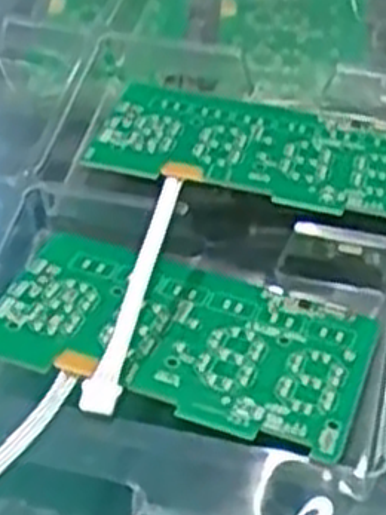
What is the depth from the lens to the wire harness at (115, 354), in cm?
38.1
